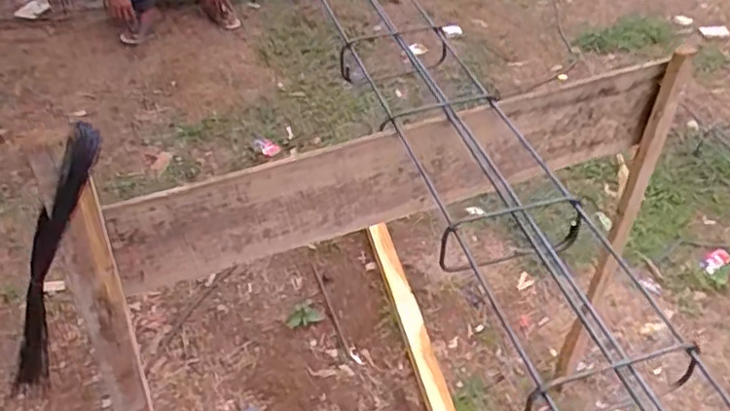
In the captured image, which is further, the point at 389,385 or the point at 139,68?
the point at 139,68

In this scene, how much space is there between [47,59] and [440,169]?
2076 millimetres

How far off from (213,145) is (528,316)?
4.265 feet

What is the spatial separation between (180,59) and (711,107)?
6.856 ft

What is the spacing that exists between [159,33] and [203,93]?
289mm

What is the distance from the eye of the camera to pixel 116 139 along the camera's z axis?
7.733ft

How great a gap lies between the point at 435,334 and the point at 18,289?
116.2 centimetres

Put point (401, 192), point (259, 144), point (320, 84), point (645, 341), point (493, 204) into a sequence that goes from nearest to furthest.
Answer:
point (401, 192), point (645, 341), point (493, 204), point (259, 144), point (320, 84)

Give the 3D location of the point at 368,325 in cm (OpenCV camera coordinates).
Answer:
(0.9, 31.2, 166.7)

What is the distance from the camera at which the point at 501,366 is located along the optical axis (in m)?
1.627

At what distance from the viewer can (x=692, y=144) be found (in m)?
2.291

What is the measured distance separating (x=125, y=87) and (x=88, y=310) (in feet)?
5.472

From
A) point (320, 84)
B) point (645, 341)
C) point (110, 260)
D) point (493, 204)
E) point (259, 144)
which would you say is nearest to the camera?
point (110, 260)

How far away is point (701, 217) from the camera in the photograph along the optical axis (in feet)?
6.636

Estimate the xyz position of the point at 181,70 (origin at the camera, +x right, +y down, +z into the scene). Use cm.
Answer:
(-74.4, -54.6, 260.6)

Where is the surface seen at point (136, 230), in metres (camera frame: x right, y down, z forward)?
(-0.303, 0.033, 0.852)

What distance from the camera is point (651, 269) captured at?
1897mm

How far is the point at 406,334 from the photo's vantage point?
1649 mm

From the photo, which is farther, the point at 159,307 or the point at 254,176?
the point at 159,307

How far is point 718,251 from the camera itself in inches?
75.93

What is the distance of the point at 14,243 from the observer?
1.918 m

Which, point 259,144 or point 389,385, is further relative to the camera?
point 259,144

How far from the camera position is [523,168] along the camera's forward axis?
42.27 inches
